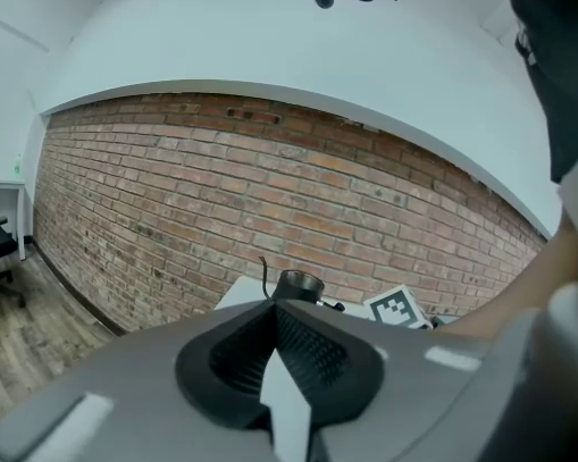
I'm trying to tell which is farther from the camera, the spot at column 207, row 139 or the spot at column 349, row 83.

spot at column 207, row 139

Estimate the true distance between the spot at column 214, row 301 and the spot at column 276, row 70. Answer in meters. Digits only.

0.897

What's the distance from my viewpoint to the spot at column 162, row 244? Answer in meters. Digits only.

0.635

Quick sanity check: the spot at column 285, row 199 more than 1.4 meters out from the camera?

No.

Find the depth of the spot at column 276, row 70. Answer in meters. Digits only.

0.424

